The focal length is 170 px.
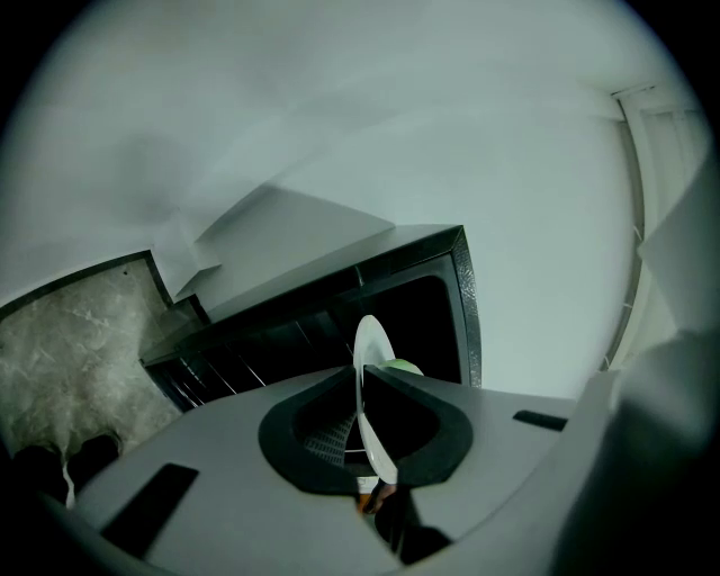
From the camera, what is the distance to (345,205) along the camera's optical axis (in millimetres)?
427

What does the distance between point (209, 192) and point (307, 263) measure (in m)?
0.393

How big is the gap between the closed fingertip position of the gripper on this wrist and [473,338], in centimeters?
14.9

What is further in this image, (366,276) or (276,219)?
(276,219)

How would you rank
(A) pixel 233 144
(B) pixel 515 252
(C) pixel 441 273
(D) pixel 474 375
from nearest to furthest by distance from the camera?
(C) pixel 441 273 → (D) pixel 474 375 → (A) pixel 233 144 → (B) pixel 515 252

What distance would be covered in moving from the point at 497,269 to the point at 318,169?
1.987 ft

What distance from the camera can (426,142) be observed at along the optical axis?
0.348m

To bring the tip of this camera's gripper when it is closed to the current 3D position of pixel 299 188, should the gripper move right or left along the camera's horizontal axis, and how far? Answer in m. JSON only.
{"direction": "left", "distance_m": 0.167}

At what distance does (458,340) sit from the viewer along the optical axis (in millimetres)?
180

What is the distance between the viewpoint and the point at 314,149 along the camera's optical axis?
35.4 centimetres

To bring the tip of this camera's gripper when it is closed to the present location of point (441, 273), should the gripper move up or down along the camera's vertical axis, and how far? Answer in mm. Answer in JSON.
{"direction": "up", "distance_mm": 63}

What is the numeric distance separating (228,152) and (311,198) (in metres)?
0.291

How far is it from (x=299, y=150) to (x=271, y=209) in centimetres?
18.4

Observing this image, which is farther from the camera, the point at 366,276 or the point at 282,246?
the point at 282,246

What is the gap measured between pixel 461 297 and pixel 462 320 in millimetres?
30

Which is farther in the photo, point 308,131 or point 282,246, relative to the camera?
point 282,246

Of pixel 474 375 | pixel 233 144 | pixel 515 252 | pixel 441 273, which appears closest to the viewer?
pixel 441 273

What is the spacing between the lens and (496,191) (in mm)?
374

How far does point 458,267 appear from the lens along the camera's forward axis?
0.149 metres

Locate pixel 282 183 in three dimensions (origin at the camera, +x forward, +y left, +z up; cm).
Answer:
(41.0, 20.9, 27.8)

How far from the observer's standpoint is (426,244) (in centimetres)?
14.4

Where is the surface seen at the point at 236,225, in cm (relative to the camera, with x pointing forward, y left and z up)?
(46.5, 39.2, 18.9)

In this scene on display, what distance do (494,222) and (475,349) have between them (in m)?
0.426

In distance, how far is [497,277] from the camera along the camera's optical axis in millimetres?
461

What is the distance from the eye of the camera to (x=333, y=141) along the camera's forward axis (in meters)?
0.351

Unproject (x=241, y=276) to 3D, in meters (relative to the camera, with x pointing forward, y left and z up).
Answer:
(0.539, 0.419, 0.028)

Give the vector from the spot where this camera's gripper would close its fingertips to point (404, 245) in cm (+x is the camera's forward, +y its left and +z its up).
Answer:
(3.7, -3.3, 8.7)
